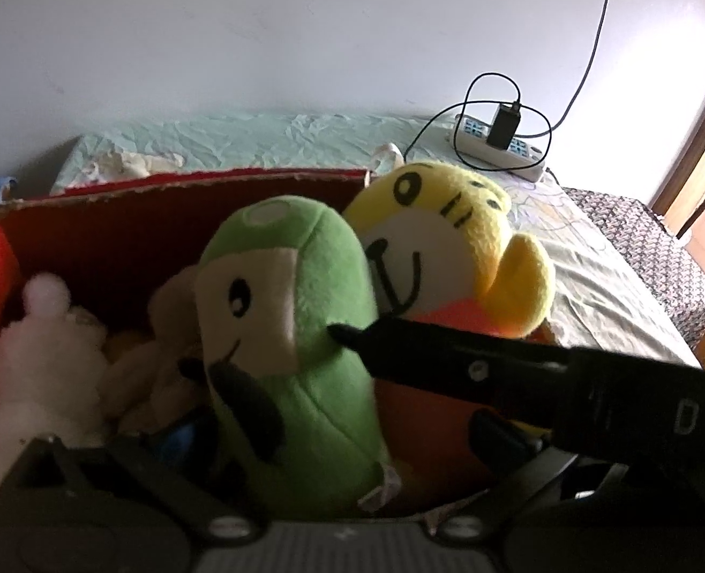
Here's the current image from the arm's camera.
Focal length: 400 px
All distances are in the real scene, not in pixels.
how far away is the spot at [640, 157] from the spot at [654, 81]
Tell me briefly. About 26.7 cm, straight-line.
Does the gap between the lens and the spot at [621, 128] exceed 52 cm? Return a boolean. True
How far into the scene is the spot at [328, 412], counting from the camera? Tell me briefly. Somewhere near 11.8 cm.
